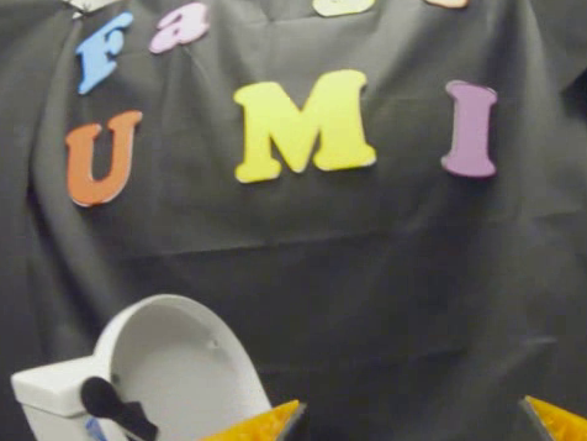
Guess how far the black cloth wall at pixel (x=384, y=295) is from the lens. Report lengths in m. 1.030 m.
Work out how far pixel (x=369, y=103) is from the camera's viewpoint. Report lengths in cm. 105.3 cm.
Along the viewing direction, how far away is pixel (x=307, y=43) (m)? 1.118 m.
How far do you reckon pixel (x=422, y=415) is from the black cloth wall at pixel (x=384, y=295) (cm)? 43.3 cm.
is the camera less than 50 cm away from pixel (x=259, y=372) Nope.
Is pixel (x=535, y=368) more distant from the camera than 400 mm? Yep.
